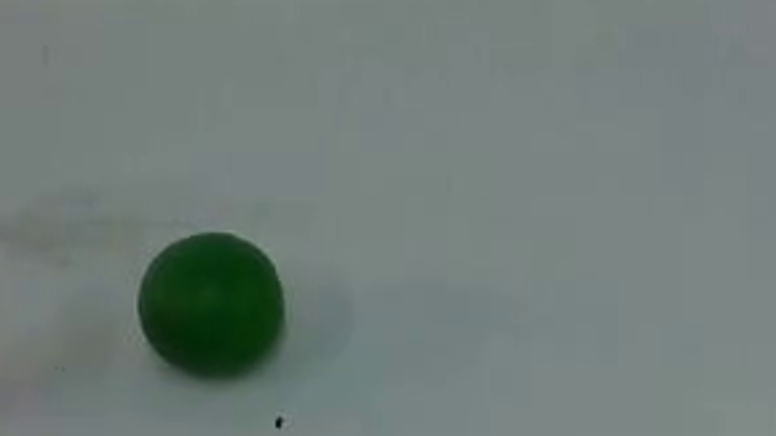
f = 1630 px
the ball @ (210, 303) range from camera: 0.478 m
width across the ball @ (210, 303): 0.043 m
